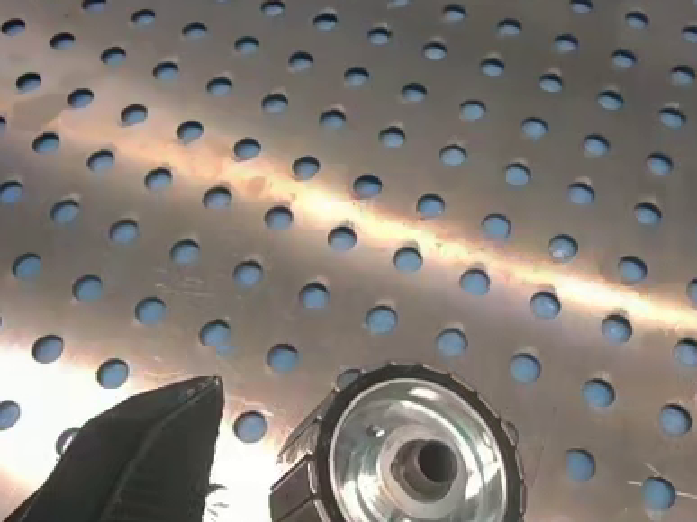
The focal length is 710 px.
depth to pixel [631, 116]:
0.229 m.
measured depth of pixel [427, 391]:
0.141 m.
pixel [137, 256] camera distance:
0.199 m.
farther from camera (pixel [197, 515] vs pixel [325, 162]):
Pixel [325, 162].
